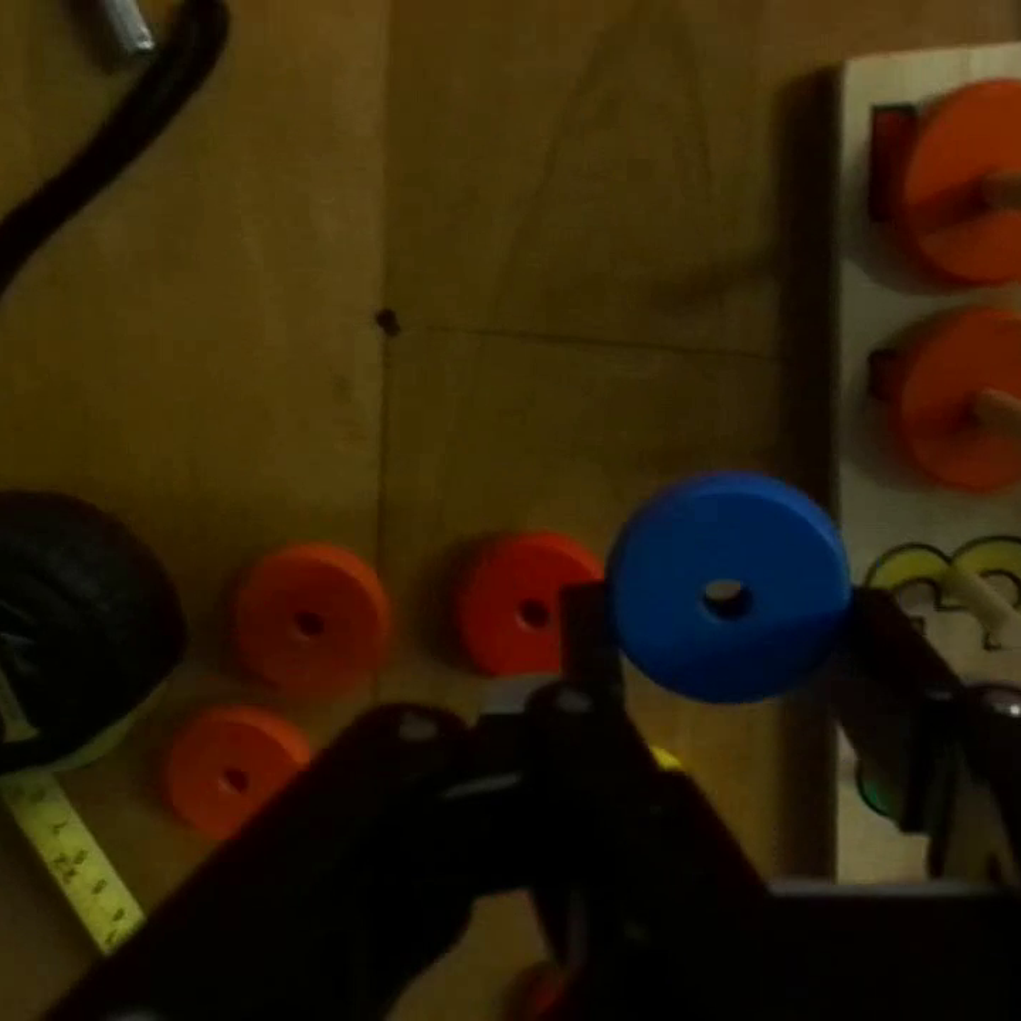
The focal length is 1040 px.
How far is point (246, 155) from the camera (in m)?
0.22
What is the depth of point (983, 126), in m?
0.19
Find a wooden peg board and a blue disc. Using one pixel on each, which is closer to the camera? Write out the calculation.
Wooden peg board: pixel (916, 526), depth ≈ 22.6 cm
Blue disc: pixel (728, 576), depth ≈ 16.2 cm
Comparison: 16.2 < 22.6
Closer to the camera: blue disc
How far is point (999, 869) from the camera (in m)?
0.10
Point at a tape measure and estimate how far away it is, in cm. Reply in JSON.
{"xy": [47, 817], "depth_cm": 26.4}
